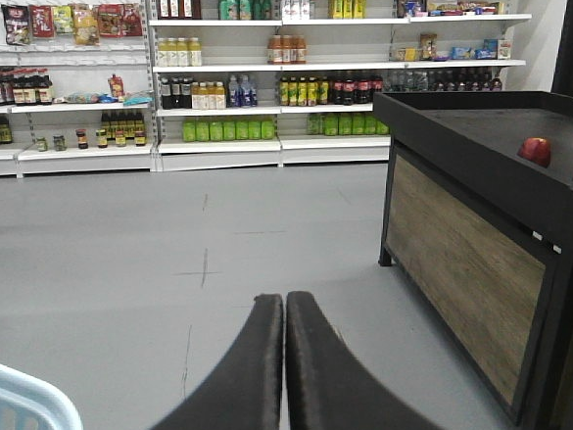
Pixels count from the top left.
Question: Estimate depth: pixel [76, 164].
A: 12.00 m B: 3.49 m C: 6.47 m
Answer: B

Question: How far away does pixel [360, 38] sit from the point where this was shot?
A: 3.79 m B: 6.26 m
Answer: A

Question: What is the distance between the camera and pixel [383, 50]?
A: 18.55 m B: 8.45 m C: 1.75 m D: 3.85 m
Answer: D

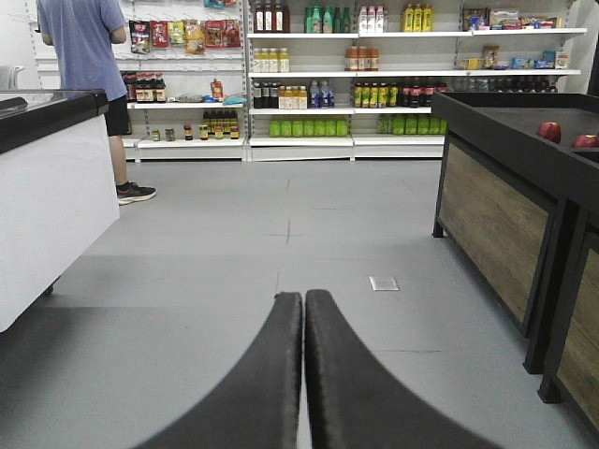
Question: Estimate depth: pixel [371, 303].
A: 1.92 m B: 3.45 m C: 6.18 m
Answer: A

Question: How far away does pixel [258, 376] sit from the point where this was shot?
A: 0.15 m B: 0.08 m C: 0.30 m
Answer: B

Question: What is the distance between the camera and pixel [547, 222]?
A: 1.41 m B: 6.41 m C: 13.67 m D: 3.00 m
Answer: A

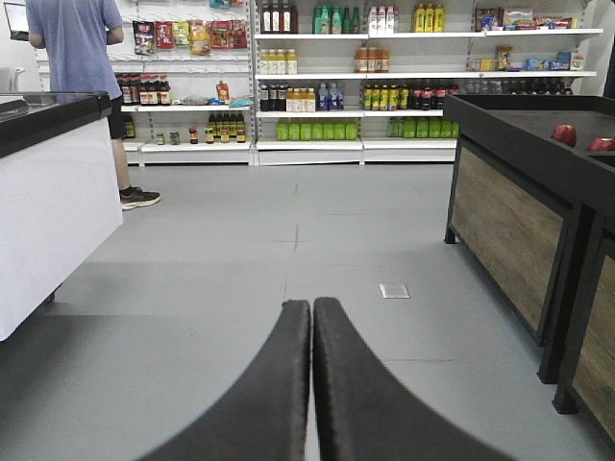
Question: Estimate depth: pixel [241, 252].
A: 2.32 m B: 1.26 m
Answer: A

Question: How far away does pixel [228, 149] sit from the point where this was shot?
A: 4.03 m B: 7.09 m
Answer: A

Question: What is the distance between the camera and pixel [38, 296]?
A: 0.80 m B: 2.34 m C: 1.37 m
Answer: C

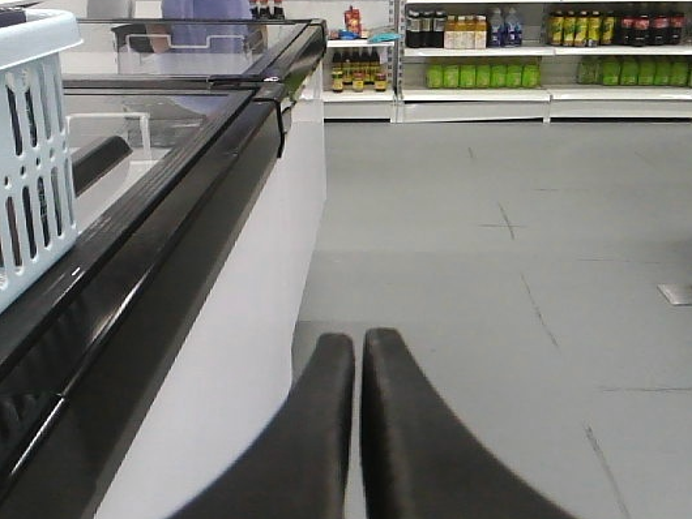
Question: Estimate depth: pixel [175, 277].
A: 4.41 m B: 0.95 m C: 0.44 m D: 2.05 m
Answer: C

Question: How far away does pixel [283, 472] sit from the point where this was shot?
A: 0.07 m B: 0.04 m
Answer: A

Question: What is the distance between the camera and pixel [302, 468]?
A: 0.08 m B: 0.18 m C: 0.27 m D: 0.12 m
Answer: A

